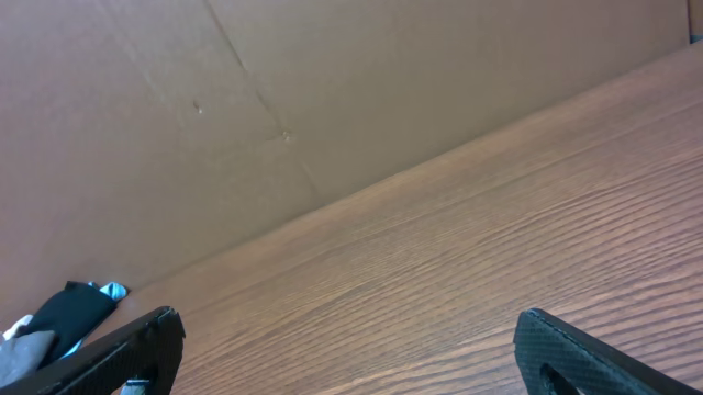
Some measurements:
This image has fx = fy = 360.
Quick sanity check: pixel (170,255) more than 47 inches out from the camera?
no

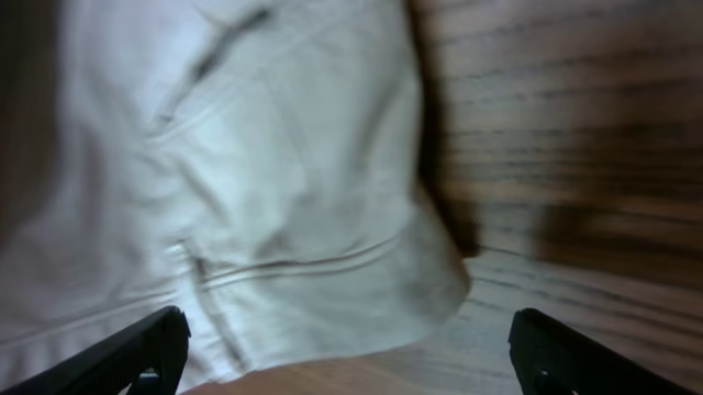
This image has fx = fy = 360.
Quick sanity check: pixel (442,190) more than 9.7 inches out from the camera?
no

